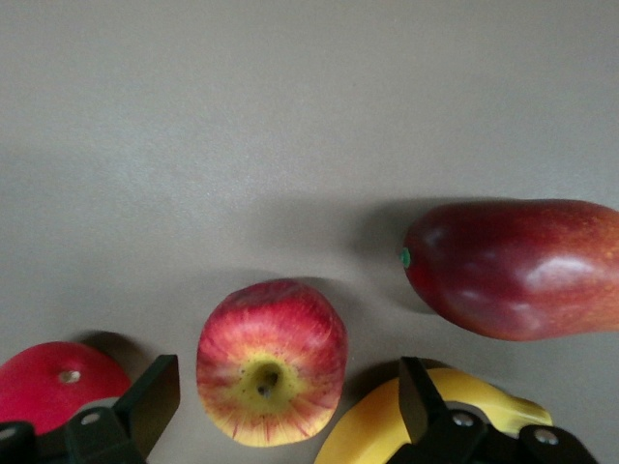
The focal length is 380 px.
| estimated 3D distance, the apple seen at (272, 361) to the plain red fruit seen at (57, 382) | 4.0 inches. |
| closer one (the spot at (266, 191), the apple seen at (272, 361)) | The apple seen at (272, 361). |
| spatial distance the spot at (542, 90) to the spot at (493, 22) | 1.7 inches. |
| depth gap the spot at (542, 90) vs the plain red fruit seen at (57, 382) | 1.1 inches. |
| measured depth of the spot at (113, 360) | 8.5 inches. |
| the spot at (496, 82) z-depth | 7.7 inches. |
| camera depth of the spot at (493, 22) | 7.6 inches. |
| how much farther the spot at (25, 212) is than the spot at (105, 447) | 4.8 inches. |
